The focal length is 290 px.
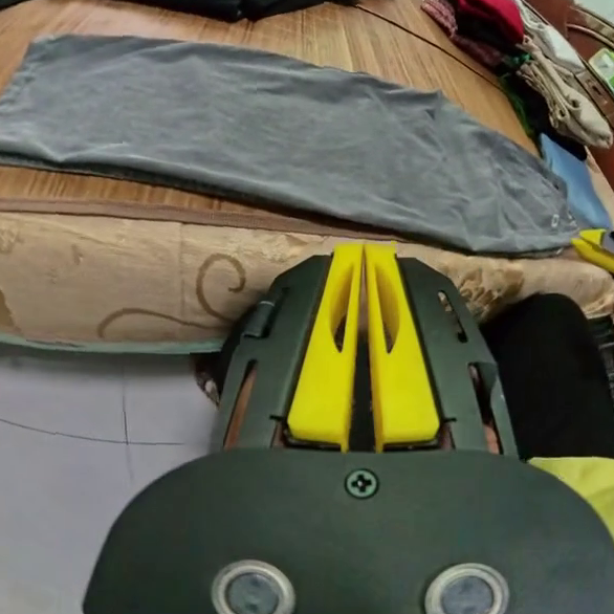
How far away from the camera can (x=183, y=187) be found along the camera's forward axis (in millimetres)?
366

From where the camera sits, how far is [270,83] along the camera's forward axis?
0.460 meters

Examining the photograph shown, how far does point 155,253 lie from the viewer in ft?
1.172

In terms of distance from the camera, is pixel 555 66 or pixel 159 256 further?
pixel 555 66

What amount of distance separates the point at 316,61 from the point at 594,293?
1.315 metres

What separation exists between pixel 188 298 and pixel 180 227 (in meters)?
0.093

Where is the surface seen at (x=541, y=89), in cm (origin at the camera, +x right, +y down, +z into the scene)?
(106.6, -98.3, 82.6)

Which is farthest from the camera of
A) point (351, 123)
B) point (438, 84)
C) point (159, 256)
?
point (438, 84)

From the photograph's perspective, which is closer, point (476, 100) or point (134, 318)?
point (134, 318)

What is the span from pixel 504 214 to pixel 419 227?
0.327m

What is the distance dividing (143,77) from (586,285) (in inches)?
55.63

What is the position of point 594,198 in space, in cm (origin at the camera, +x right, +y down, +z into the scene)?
(134.1, -45.7, 88.6)

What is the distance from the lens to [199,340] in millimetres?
453

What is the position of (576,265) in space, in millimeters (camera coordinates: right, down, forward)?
(900, -101, 719)

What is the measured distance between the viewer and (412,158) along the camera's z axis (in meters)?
0.534

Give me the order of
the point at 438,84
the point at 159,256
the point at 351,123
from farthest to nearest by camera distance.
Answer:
the point at 438,84
the point at 351,123
the point at 159,256

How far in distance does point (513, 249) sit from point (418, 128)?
36.7 centimetres

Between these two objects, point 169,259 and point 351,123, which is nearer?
point 169,259

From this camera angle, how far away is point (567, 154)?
0.910 metres

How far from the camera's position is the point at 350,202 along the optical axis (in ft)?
1.460

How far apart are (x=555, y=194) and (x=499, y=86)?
84.3cm

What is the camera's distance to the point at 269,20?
1.791 ft

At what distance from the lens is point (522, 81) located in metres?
0.920
